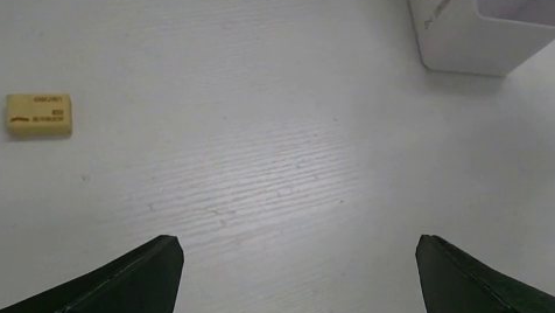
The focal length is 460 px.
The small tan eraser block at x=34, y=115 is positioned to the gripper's left.
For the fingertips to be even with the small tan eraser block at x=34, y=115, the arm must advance 119 mm.
